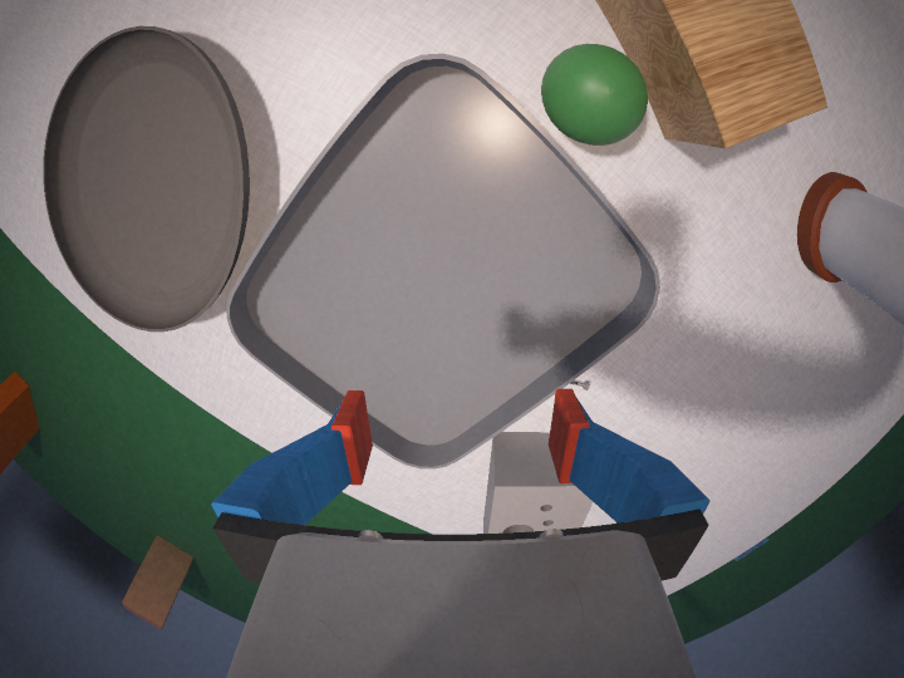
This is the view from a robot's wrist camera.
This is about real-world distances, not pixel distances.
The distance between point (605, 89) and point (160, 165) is 29.7 centimetres.
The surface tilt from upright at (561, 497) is 90°.
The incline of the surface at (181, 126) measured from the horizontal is 0°.
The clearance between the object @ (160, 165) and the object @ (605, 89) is 17.2 centimetres.
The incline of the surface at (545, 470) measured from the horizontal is 90°.
